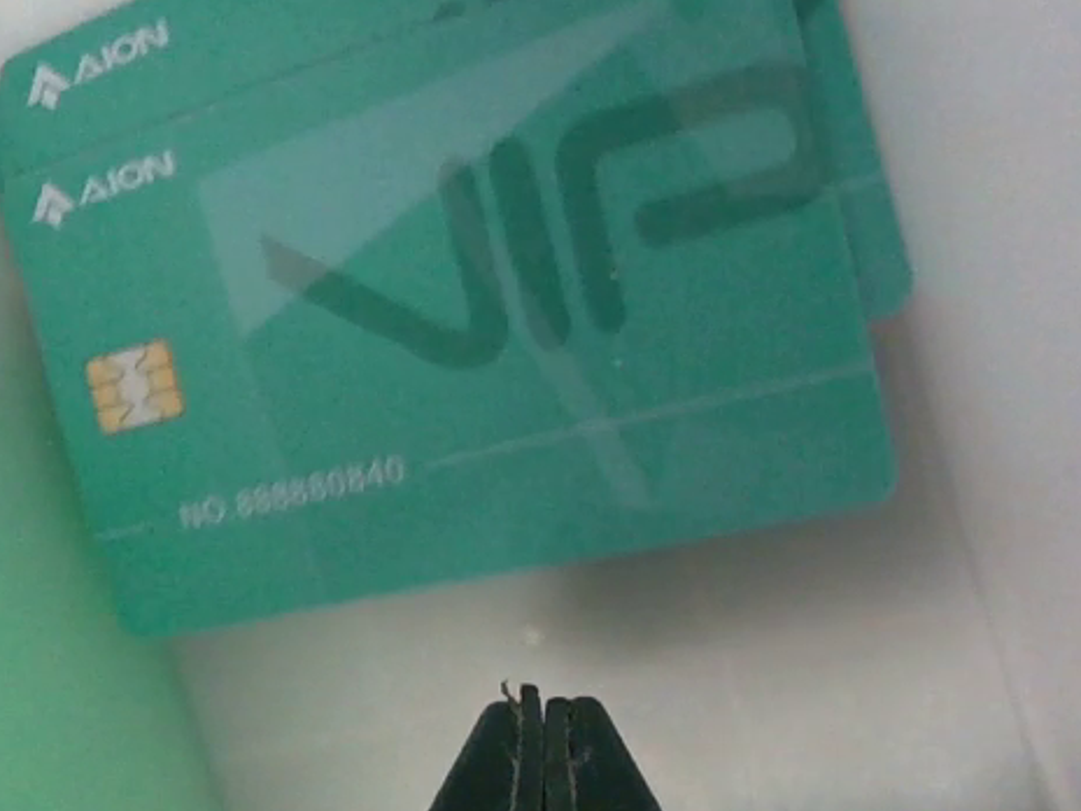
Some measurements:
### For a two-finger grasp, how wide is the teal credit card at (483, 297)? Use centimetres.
approx. 5.4 centimetres

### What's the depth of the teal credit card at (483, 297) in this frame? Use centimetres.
approx. 9.0 centimetres

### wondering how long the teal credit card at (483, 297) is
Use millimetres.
approx. 87 millimetres

